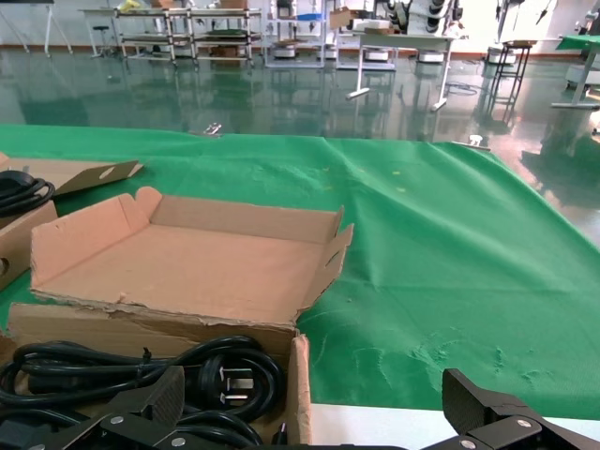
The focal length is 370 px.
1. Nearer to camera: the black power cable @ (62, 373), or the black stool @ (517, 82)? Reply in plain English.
That's the black power cable.
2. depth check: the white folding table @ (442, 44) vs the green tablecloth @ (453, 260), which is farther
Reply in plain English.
The white folding table, by depth.
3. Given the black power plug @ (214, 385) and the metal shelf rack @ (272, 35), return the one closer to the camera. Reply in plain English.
Pretty sure it's the black power plug.
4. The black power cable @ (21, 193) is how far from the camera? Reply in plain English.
The camera is 380 mm from the black power cable @ (21, 193).
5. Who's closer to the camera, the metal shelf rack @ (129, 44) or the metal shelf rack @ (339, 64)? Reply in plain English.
Should be the metal shelf rack @ (339, 64).
